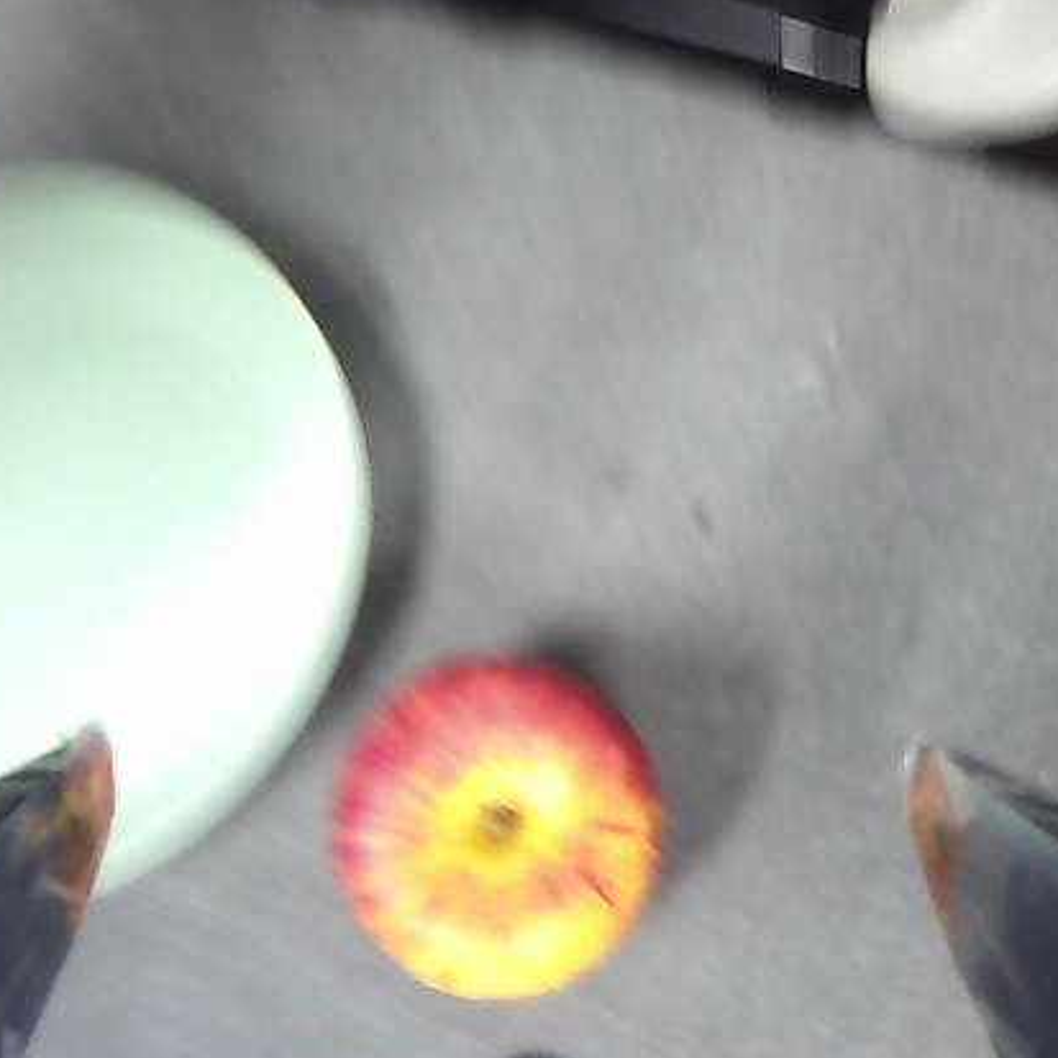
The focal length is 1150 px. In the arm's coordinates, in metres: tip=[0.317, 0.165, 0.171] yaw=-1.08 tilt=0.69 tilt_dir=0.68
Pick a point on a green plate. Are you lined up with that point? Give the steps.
Green plate: pixel (26, 457)
Going straight down, the gripper lands at: (587, 822)
Error right in the picture: about -0.164 m
Error up in the picture: about 0.106 m
Picture right, in the arm's axes = (cos(yaw), sin(yaw)) = (cos(-1.08), sin(-1.08)) = (0.471, -0.882)
Picture up, in the arm's axes = (-sin(yaw), cos(yaw)) = (0.882, 0.471)
Move = error right * picture right + error up * picture up = -0.164 * (0.471, -0.882) + 0.106 * (0.882, 0.471) = (0.016, 0.195) m
New position = tip + move = (0.317, 0.165) + (0.016, 0.195) = (0.333, 0.360) m
Distance to move = sqrt(0.016^2 + 0.195^2) = 0.196 m
Lined up (within 0.02 m)? 0.196 >= 0.02, so no
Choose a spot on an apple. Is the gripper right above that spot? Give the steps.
Apple: pixel (500, 800)
Going straight down, the gripper lands at: (587, 822)
Error right in the picture: about -0.017 m
Error up in the picture: about 0.004 m
Picture right, in the arm's axes = (cos(yaw), sin(yaw)) = (cos(-1.08), sin(-1.08)) = (0.471, -0.882)
Picture up, in the arm's axes = (-sin(yaw), cos(yaw)) = (0.882, 0.471)
Move = error right * picture right + error up * picture up = -0.017 * (0.471, -0.882) + 0.004 * (0.882, 0.471) = (-0.004, 0.017) m
New position = tip + move = (0.317, 0.165) + (-0.004, 0.017) = (0.313, 0.182) m
Distance to move = sqrt((-0.004)^2 + 0.017^2) = 0.017 m
Lined up (within 0.02 m)? 0.017 < 0.02, so yes
